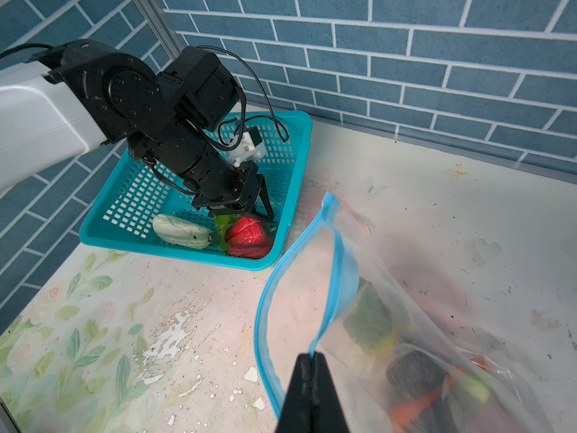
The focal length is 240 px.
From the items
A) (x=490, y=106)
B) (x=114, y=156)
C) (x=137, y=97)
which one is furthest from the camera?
(x=114, y=156)

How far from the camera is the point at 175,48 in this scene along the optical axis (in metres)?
0.65

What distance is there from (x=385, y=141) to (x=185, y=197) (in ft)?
1.41

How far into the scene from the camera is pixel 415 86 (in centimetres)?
40.6

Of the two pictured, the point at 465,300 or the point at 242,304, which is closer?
the point at 465,300

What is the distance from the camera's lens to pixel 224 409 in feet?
1.11

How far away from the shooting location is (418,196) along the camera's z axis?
40.7 centimetres

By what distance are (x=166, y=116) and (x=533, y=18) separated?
16.46 inches

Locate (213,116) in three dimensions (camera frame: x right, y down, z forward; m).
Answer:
(-0.079, -0.101, 0.277)

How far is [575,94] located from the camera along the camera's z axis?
297mm

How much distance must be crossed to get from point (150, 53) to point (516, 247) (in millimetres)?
829

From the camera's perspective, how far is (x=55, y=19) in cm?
48.9

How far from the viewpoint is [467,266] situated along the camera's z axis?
0.34m

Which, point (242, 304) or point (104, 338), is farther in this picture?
point (104, 338)

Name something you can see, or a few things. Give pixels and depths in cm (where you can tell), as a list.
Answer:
- zipper (338, 262)
- red pepper (250, 237): 40.2 cm
- basket (194, 258)
- zip-top bag (396, 325)

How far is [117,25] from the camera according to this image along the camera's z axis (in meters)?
0.56

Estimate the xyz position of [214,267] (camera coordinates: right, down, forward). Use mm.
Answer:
(-131, 88, 448)

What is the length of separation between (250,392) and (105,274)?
370 millimetres
